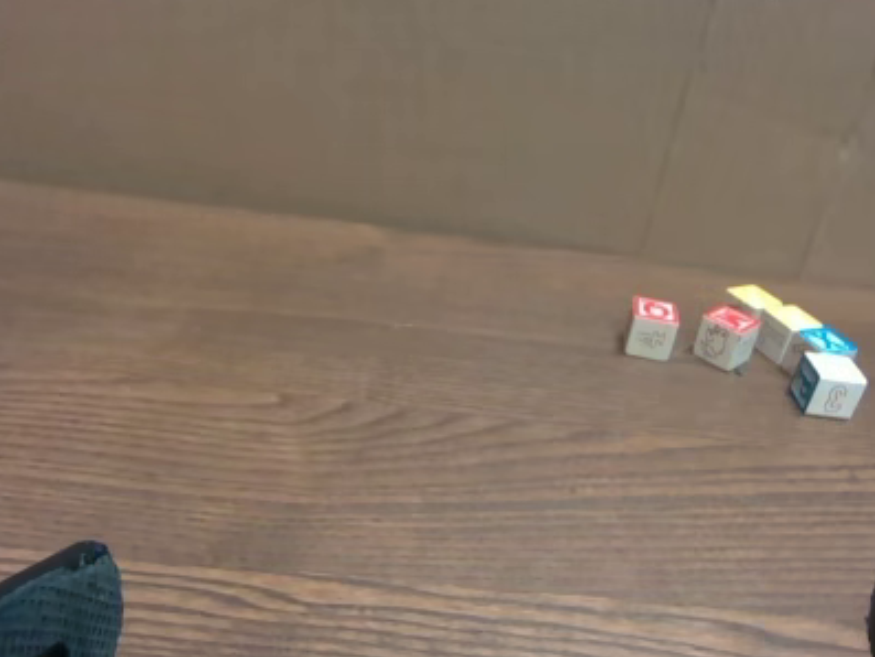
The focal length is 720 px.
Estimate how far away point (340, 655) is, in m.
0.265
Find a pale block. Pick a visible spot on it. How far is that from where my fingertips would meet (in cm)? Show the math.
Where the fingertips would meet: pixel (477, 584), depth ≈ 9.5 cm
Pale block: pixel (827, 382), depth ≈ 43.6 cm
Forward = object depth - fingertip depth = 43.6 - 9.5 = 34.1 cm
Right of the fingertips ≈ 21.0 cm
Down from the fingertips ≈ -0.2 cm
Distance = √(forward² + right² + down²) = √(34.1² + 21.0² + (-0.2)²) = 40.0 cm
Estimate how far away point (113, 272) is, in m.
0.483
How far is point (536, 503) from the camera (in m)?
0.349
